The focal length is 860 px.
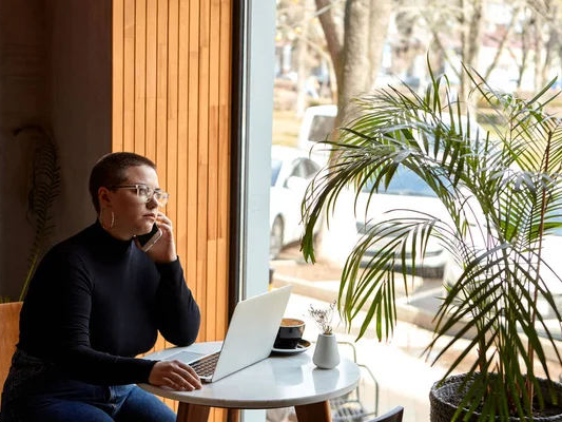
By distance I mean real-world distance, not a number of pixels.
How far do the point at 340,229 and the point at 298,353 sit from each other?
718mm

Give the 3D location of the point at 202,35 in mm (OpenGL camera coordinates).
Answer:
(-334, 751, -3673)

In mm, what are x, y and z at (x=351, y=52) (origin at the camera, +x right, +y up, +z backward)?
(279, 628, -3389)

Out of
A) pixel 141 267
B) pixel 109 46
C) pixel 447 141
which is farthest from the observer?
pixel 109 46

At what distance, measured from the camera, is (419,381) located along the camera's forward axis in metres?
3.29

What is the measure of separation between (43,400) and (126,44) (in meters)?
1.50

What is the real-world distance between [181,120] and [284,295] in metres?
1.20

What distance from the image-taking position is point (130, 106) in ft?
11.4

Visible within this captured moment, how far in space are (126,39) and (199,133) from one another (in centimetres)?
52

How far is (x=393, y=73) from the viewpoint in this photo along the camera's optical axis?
3250 millimetres

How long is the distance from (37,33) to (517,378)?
2652 mm

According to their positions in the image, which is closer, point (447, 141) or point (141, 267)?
point (447, 141)

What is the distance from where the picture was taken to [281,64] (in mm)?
3698

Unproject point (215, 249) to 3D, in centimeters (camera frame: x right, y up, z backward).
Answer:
(-29, -17, -382)

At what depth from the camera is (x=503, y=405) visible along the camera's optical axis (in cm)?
222

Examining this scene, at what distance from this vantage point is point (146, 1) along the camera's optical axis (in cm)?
349

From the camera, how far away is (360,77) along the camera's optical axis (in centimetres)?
337

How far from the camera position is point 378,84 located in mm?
3313

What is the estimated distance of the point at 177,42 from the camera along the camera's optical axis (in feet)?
11.8

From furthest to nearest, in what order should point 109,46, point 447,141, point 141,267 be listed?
point 109,46
point 141,267
point 447,141

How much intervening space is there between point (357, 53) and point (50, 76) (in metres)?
1.43

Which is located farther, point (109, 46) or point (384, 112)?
point (109, 46)
